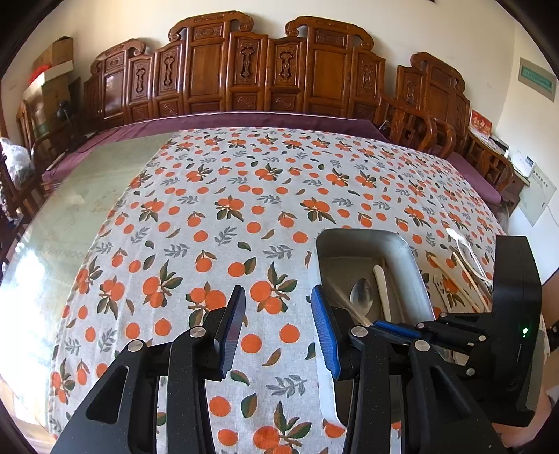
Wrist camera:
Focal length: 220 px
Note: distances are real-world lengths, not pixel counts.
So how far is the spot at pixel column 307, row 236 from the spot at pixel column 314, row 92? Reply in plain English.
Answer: The spot at pixel column 307, row 236 and the spot at pixel column 314, row 92 are 1104 mm apart.
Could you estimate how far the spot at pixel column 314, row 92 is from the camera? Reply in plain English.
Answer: In camera coordinates, the spot at pixel column 314, row 92 has a depth of 1011 mm.
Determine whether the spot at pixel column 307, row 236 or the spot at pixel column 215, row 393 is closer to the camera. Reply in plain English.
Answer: Checking the spot at pixel column 307, row 236 against the spot at pixel column 215, row 393, the one with less depth is the spot at pixel column 215, row 393.
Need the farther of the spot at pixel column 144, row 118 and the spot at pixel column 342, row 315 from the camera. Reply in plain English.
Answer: Of the spot at pixel column 144, row 118 and the spot at pixel column 342, row 315, the more distant from the viewpoint is the spot at pixel column 144, row 118.
